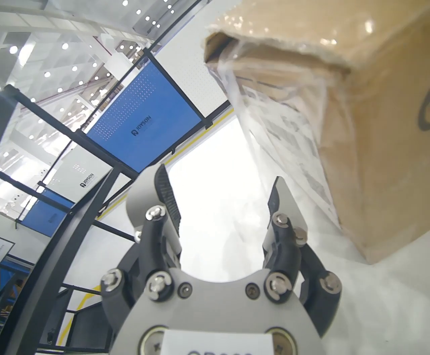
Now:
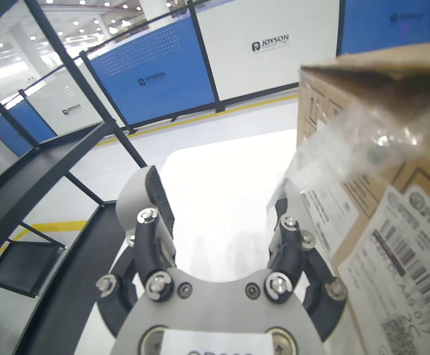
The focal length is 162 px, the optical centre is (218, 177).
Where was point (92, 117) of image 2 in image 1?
hidden
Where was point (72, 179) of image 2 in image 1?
[106, 229]
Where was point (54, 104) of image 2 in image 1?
[71, 183]
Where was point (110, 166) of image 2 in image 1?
hidden
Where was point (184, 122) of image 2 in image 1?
[182, 150]
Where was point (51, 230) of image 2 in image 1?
hidden
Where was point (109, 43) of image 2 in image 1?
[96, 113]
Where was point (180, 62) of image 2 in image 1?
[158, 101]
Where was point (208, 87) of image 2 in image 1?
[190, 111]
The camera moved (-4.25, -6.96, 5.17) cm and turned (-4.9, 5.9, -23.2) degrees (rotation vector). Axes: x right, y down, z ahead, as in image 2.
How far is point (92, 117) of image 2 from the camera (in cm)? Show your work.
Match in image 1: hidden, so can't triangulate
Depth ~ 239.2 cm
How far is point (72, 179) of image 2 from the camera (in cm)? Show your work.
Match in image 1: (106, 229)
Lens distortion: too large to triangulate
Depth ~ 65.6 cm
